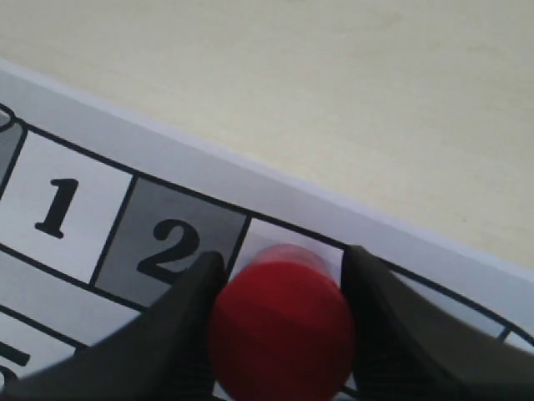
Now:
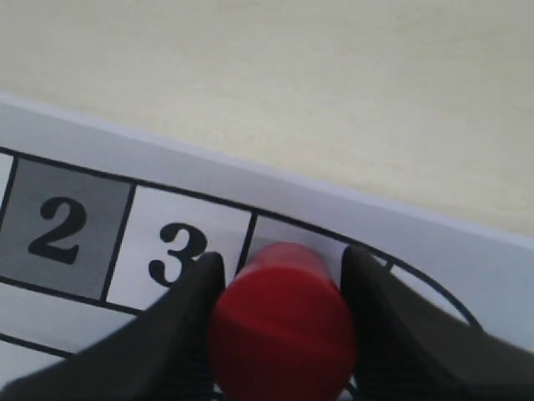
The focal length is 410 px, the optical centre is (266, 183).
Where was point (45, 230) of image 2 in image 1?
[155, 251]
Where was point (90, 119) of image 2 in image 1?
[213, 147]
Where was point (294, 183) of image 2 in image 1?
[412, 234]
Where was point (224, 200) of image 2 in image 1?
[339, 242]
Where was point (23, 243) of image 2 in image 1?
[132, 261]
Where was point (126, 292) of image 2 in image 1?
hidden
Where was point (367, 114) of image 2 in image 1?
[494, 174]
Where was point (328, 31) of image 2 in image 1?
[461, 87]
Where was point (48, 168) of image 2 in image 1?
[166, 189]
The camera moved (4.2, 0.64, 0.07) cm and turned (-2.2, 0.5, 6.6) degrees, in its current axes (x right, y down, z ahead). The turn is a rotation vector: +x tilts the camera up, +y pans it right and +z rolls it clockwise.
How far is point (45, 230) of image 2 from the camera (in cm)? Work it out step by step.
Match in image 1: (155, 251)
Lens distortion: small
Without the rotation = (155, 251) rotated by (2.2, -0.5, -6.6) degrees = (159, 248)
Shift in x = 159 - 45 = 114 px
Pixels from centre = 159 - 266 = -107 px
Depth = (focal length * move right - pixels from centre * move ahead) / shift = (410 * 4.2 - (-107) * 0.07) / 114 = (1722 - (-7.49)) / 114 = 1729.49 / 114 = 15.2 cm
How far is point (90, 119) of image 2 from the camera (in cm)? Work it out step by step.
Match in image 1: (213, 147)
Lens distortion: small
Without the rotation = (213, 147) rotated by (2.2, -0.5, -6.6) degrees = (204, 138)
Shift in x = 204 - 90 = 114 px
Pixels from centre = 204 - 266 = -62 px
Depth = (focal length * move right - pixels from centre * move ahead) / shift = (410 * 4.2 - (-62) * 0.07) / 114 = (1722 - (-4.34)) / 114 = 1726.34 / 114 = 15.1 cm
